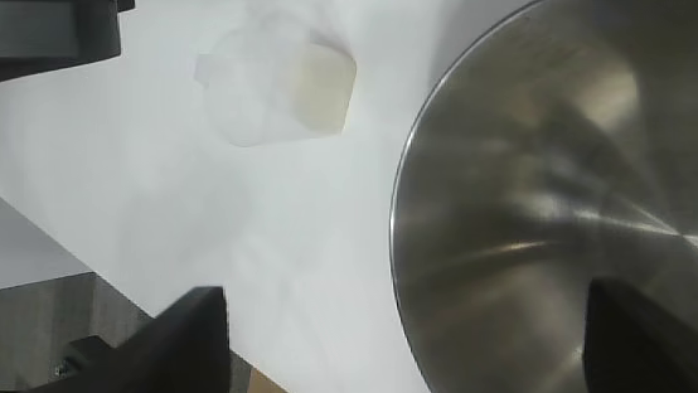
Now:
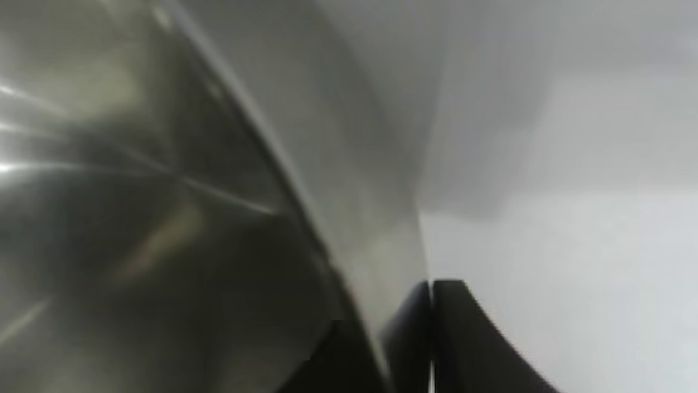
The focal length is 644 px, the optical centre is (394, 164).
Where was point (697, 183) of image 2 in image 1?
out of view
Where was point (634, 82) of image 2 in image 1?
out of view
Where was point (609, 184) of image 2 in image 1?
out of view
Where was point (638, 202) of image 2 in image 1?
out of view
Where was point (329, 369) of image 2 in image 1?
on the gripper
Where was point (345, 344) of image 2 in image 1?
on the gripper
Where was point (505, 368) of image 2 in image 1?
on the gripper
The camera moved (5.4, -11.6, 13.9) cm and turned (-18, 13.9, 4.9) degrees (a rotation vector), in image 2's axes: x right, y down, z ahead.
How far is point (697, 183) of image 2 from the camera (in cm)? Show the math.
In image 1: out of view, so can't triangulate
Depth ≈ 14.9 cm
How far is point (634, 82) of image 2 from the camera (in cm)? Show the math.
In image 1: out of view, so can't triangulate
Depth ≈ 14.7 cm
